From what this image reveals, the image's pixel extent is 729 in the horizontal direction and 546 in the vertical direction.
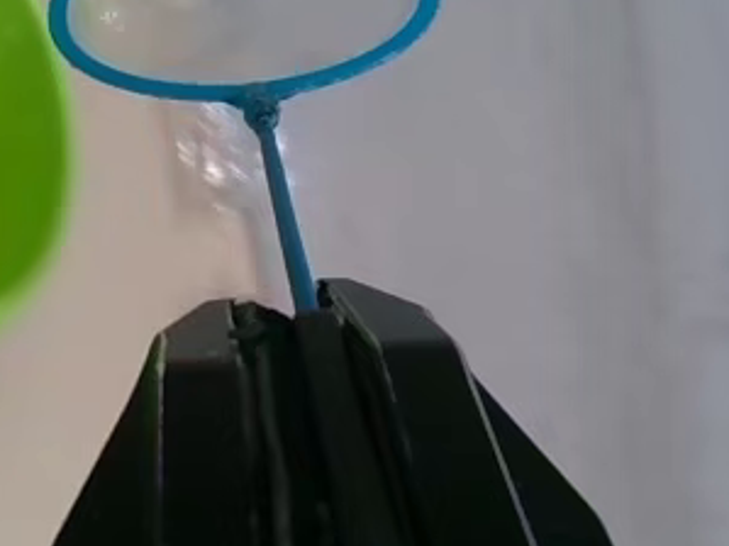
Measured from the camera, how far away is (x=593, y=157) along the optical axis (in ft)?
2.152

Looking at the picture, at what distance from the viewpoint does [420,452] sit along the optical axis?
6.5cm

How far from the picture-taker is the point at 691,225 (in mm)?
652

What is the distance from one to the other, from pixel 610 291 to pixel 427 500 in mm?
631

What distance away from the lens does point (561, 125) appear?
655 mm

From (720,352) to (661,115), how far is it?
15.9cm

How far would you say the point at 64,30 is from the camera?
18.7cm

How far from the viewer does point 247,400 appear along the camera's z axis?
0.231 feet

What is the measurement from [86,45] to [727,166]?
0.533 meters

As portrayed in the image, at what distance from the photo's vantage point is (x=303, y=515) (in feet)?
0.211

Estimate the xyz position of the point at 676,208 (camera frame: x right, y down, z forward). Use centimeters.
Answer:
(19.7, -4.1, 65.2)

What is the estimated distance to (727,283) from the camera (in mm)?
654

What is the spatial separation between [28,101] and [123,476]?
0.192 meters

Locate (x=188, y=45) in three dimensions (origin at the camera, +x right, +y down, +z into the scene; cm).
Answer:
(-3.5, -4.5, 18.5)

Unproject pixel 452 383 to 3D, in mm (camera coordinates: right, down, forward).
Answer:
(6, 8, 73)

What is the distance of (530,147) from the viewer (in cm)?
66.2
